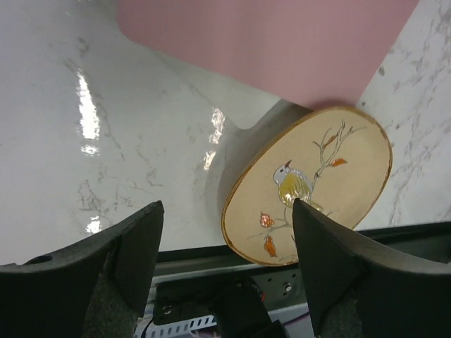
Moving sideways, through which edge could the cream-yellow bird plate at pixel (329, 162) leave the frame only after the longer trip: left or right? left
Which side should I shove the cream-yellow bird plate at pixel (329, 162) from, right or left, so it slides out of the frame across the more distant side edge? right
